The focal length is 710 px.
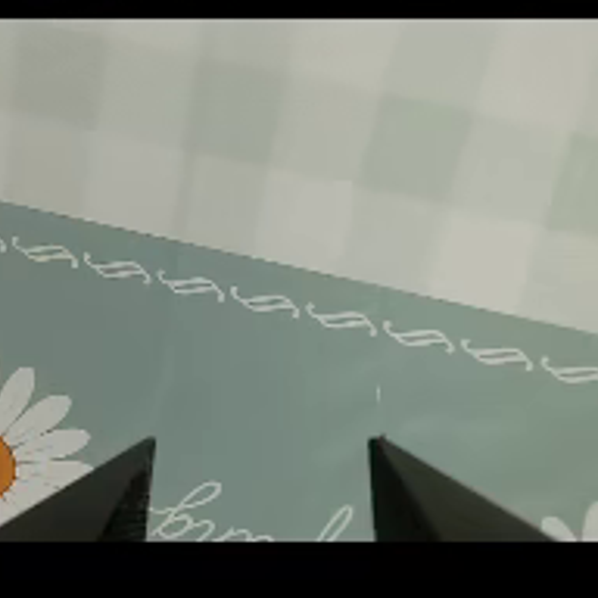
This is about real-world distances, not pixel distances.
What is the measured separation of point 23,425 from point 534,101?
0.896 feet

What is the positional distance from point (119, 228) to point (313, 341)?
101 millimetres

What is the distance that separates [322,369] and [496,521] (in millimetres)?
188

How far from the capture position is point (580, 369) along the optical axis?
0.321 meters

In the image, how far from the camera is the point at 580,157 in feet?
0.991

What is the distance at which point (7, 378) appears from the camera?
1.104 ft

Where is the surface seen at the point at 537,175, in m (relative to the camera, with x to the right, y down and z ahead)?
(0.098, -0.051, 0.305)

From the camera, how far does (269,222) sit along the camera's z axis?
0.316m

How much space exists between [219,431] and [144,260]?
8.8cm

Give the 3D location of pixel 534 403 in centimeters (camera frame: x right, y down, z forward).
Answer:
(10.5, 4.7, 32.5)

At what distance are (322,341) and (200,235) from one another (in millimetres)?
73

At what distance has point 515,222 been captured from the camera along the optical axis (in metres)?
0.310

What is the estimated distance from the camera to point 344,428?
1.093 ft

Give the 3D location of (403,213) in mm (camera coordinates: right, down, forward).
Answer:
(45, -37, 312)

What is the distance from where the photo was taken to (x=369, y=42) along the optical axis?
29.8 centimetres

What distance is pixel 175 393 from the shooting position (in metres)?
0.334

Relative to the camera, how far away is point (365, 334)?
1.063 ft

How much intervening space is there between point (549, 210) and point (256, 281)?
128 millimetres
